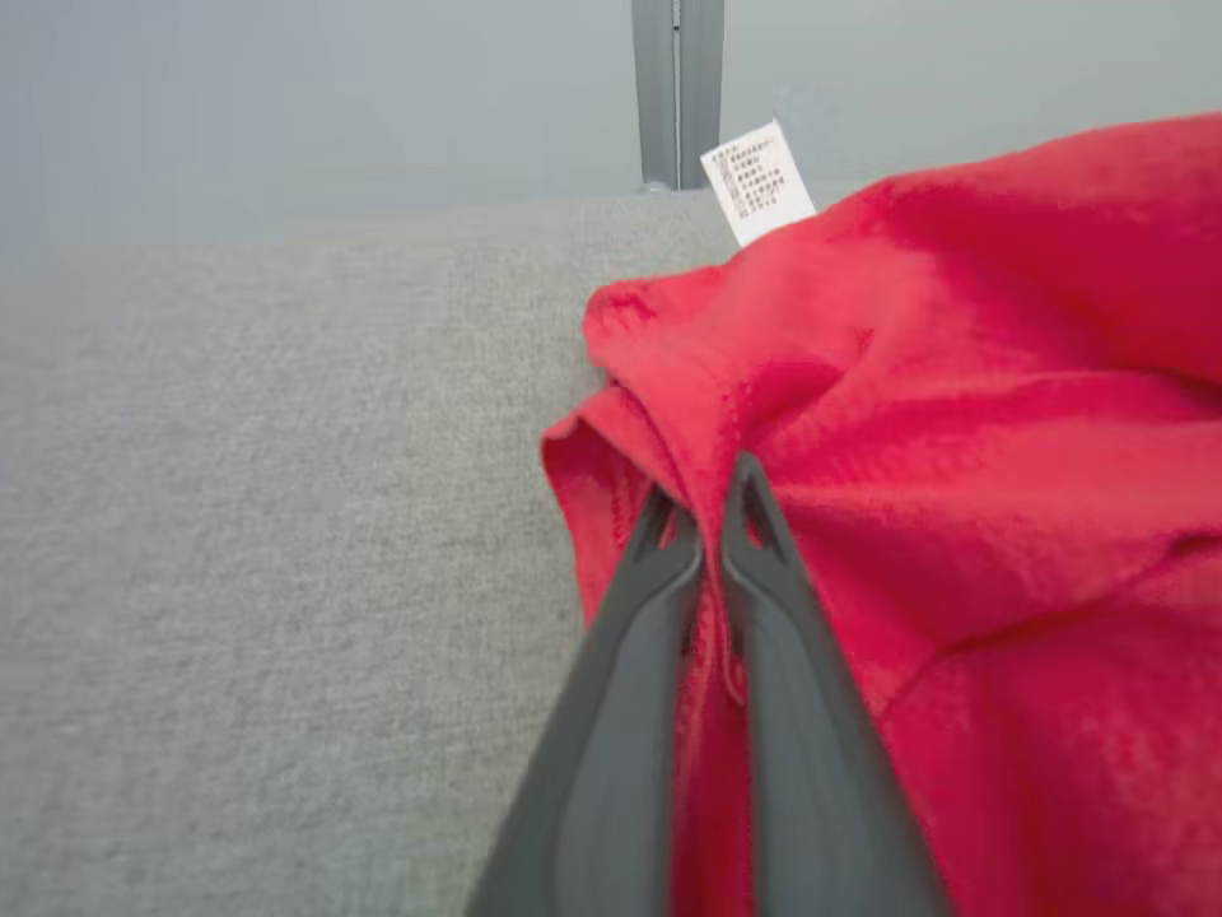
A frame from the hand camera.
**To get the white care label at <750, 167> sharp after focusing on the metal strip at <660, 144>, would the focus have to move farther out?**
no

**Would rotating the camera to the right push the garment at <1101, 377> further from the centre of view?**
no

